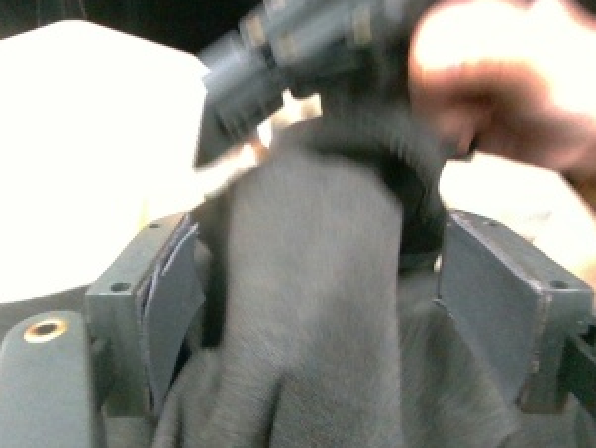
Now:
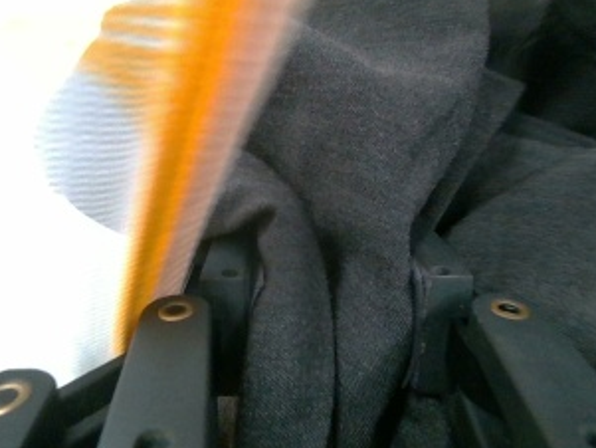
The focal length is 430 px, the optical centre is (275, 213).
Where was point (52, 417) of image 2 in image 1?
on the gripper
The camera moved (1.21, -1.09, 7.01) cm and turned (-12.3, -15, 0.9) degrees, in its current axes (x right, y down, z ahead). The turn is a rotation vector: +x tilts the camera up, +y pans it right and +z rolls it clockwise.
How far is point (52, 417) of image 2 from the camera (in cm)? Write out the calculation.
Match in image 1: it moves with the camera, so can't triangulate
Estimated depth ≈ 5.9 cm
